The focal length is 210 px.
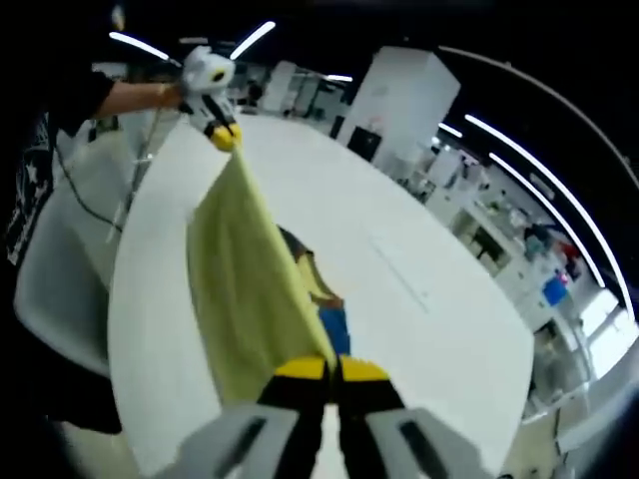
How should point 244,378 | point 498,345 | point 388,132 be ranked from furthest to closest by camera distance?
point 388,132, point 498,345, point 244,378

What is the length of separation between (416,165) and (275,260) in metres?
2.73

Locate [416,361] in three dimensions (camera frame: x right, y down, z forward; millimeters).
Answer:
(155, 179, 313)

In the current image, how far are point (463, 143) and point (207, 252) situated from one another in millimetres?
6536

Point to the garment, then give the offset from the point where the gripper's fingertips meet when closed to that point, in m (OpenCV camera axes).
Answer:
[325, 303], offset (-0.015, 0.016, 0.204)

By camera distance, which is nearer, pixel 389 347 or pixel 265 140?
pixel 389 347

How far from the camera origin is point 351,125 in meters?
2.69

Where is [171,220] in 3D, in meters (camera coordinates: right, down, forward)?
(-0.314, -0.079, 0.329)

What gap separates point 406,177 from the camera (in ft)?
9.59

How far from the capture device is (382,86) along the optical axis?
84.62 inches

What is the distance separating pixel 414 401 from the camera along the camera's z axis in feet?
0.83

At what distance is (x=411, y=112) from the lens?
2.19 m

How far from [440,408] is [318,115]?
6415mm

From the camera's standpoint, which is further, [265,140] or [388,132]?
[388,132]

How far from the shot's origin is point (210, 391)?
176 mm

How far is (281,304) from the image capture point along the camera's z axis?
0.438 feet

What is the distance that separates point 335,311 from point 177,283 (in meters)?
0.25

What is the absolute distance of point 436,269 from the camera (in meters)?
0.57
